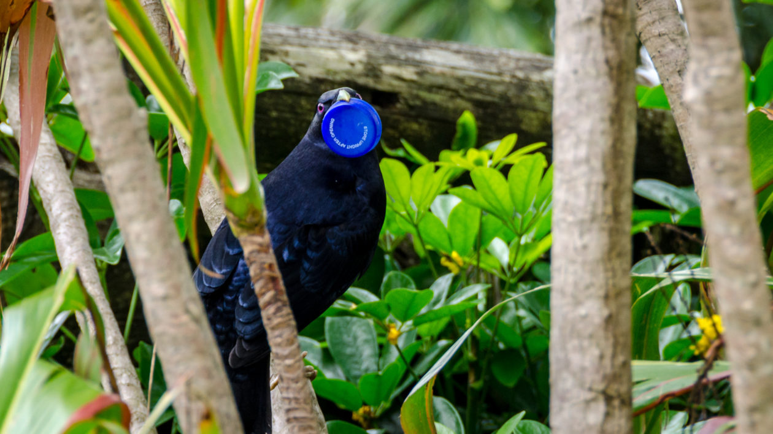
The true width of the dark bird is 10.6 centimetres.
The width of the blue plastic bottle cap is 3.6 centimetres.
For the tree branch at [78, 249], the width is 2.1 centimetres.
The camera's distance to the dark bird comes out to 67.3 centimetres.
